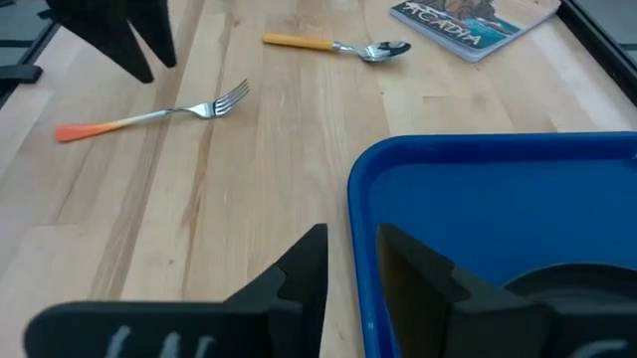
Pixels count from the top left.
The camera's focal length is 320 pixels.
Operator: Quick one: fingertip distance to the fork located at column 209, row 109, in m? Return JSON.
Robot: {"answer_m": 0.287}
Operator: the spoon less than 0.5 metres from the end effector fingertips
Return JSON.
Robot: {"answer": true}
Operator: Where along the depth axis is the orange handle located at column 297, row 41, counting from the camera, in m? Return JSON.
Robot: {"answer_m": 0.413}
